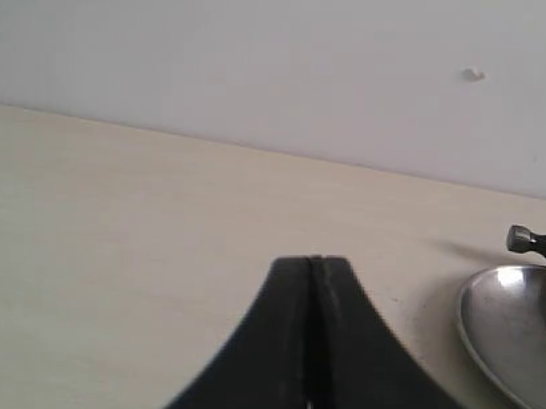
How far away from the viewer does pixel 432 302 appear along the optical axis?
0.507m

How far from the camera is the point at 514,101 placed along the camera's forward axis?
2.127ft

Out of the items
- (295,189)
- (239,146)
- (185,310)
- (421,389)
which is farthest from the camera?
(239,146)

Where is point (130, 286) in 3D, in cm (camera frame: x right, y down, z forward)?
(-9.9, 5.6, 47.6)

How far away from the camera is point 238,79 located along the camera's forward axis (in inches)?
26.45

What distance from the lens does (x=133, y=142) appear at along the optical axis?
682mm

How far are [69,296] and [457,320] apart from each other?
26.5cm

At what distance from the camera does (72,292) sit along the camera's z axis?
462mm

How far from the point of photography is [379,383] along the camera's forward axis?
0.079 metres

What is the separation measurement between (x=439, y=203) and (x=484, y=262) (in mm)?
100

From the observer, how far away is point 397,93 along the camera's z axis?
0.660 meters

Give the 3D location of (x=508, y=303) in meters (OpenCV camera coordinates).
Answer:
(0.180, 0.075, 0.505)

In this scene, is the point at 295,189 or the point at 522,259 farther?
the point at 295,189

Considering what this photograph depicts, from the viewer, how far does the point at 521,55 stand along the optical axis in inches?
24.49

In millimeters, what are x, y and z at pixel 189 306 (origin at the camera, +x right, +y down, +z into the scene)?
(-57, 69, 466)

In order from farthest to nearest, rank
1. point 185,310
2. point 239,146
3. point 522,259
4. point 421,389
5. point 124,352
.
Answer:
point 239,146
point 522,259
point 185,310
point 124,352
point 421,389

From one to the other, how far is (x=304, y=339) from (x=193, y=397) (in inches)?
0.85

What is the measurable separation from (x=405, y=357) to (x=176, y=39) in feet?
2.008

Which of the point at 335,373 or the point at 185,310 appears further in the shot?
the point at 185,310

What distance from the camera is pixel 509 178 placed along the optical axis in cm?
69.5

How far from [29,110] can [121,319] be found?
1.179 ft

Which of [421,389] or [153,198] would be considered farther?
[153,198]

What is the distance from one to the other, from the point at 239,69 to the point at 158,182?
0.147 metres
